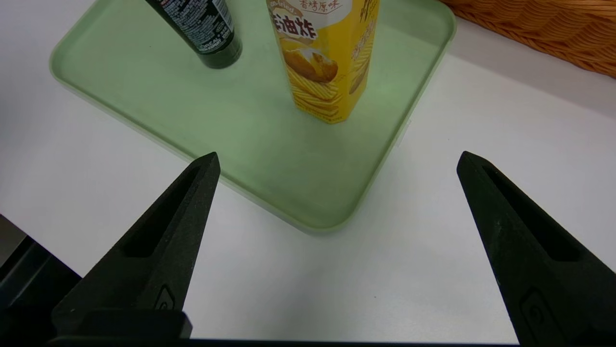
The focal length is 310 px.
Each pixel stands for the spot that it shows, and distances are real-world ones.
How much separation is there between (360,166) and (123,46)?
0.993ft

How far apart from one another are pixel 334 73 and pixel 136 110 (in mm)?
227

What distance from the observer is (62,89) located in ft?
1.145

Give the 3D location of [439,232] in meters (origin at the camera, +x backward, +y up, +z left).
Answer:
(-0.269, -0.049, -0.111)

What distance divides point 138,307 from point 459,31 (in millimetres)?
368

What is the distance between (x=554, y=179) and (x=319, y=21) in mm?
247

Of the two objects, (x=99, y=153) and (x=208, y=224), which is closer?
(x=208, y=224)

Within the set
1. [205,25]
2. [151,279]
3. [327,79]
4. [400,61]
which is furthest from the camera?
[400,61]

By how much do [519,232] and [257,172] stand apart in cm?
24.3

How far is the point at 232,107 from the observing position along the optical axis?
0.320m

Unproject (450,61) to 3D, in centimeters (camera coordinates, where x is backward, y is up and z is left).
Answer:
(-31.4, 11.5, -14.2)

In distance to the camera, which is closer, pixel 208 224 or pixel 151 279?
pixel 151 279

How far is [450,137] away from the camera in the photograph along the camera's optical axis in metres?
0.292

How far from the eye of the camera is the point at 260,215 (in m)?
0.287

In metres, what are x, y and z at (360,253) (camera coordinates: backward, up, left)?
(-0.270, -0.067, -0.043)

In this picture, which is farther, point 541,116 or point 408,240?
point 541,116

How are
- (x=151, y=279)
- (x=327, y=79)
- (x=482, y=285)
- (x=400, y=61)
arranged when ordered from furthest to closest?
(x=400, y=61), (x=482, y=285), (x=327, y=79), (x=151, y=279)

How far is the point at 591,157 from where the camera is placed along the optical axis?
274 millimetres

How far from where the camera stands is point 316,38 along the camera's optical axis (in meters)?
0.193

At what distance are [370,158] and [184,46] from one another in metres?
0.242

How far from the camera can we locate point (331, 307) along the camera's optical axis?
0.259 meters

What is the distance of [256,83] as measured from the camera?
0.325 m

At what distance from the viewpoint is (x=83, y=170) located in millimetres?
317
